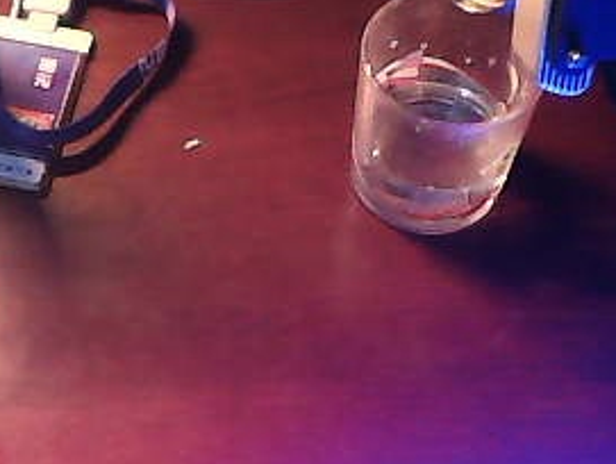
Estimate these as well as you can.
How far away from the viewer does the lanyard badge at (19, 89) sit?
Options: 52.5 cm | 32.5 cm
52.5 cm
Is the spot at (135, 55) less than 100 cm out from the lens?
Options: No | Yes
Yes
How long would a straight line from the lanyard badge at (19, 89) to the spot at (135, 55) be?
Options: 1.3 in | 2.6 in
2.6 in
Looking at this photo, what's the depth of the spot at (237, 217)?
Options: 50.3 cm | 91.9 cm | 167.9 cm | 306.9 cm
50.3 cm
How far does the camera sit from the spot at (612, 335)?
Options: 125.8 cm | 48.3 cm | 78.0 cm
48.3 cm
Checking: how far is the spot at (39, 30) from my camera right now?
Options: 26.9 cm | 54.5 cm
54.5 cm
